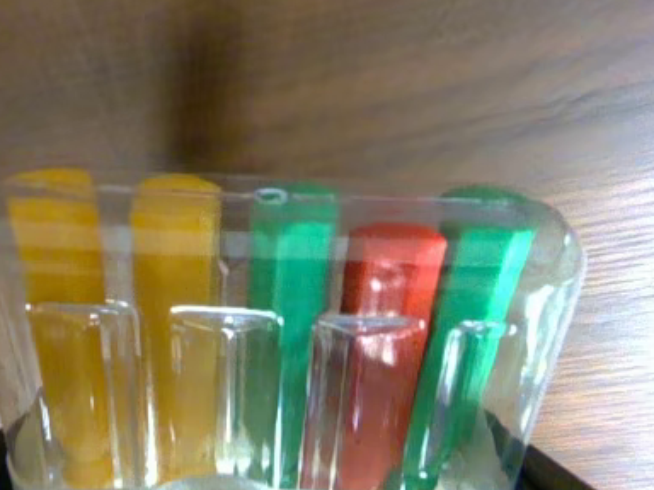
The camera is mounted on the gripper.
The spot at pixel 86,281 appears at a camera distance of 2 inches.
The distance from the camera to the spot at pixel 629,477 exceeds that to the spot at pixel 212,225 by 4 inches.
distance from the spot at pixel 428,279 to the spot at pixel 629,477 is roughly 5 inches
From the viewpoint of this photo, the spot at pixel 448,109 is 4 inches away.
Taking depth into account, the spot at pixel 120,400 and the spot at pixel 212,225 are 1 inch apart.
